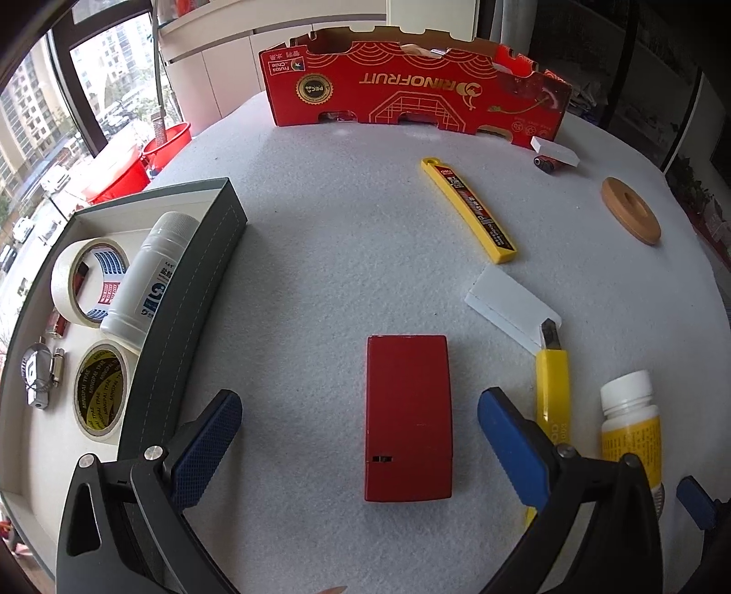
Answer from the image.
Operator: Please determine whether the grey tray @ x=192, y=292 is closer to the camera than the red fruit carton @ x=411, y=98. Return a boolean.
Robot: True
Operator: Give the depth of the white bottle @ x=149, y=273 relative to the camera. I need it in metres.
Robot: It's roughly 0.098 metres from the lens.
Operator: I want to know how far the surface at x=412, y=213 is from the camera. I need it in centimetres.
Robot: 16.3 centimetres, roughly.
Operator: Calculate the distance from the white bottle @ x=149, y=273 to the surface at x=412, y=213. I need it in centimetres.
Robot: Roughly 14.8 centimetres.
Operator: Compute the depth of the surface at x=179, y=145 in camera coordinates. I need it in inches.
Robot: Maybe 37.9 inches.
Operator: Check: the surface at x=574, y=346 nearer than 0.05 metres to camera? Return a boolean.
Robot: False
